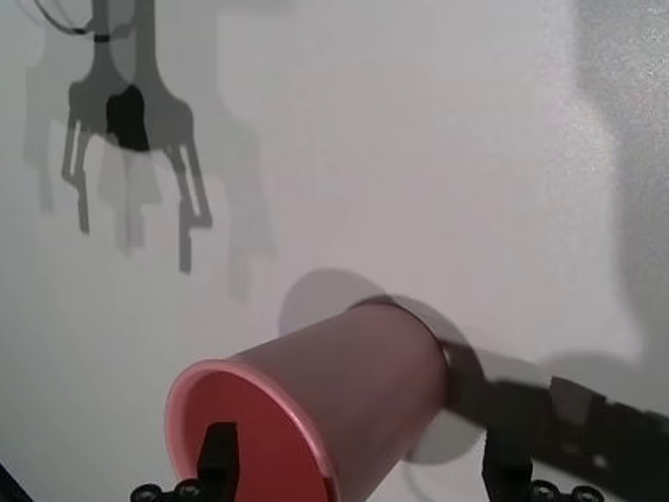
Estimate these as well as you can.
- point (x=182, y=311) behind point (x=233, y=412) (depth): 102 millimetres
- greater camera distance (point (x=483, y=401), point (x=510, y=489)): Point (x=483, y=401)
- point (x=182, y=311) to point (x=664, y=167) straight line: 227 millimetres
